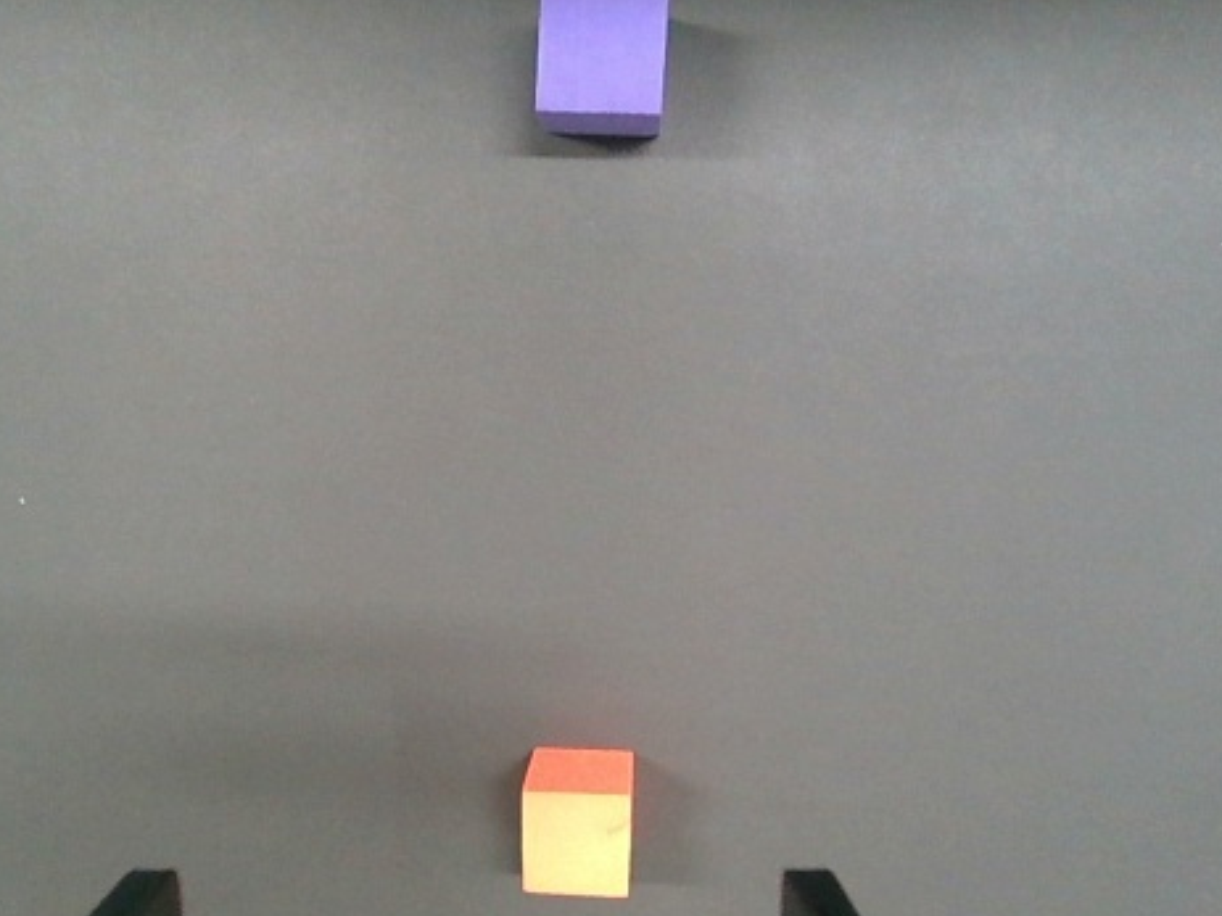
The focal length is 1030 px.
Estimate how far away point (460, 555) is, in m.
0.606
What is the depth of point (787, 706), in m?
0.600
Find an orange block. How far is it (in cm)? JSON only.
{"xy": [579, 790], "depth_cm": 57.3}
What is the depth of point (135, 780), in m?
0.663
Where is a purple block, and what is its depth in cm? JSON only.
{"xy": [603, 25], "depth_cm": 48.3}
